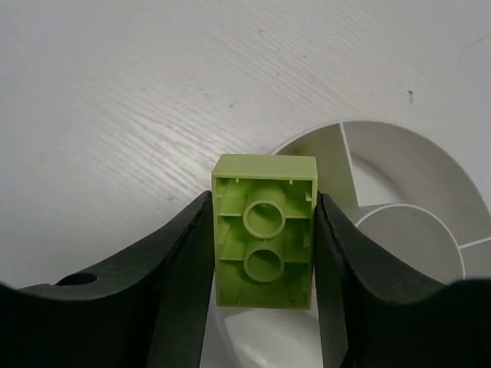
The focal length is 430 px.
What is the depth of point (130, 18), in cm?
28.2
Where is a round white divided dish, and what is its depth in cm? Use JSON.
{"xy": [426, 187], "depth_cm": 23.6}
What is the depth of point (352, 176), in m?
0.211
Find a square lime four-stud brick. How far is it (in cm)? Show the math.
Location: (265, 193)
Edges: (265, 155), (265, 307)
Apparent size = 307 - 155 = 152 px
True size ~ 5.0 cm
Depth = focal length * true size / apparent size = 430 * 5.0 / 152 = 14.1 cm
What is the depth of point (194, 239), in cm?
10.7
